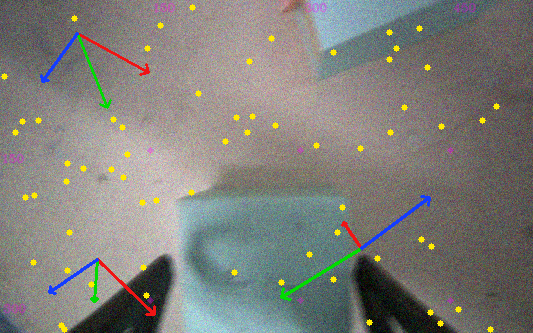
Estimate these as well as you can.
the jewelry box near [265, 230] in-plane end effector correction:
right: 0.000 m and up: 0.017 m
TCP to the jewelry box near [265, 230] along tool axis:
0.009 m
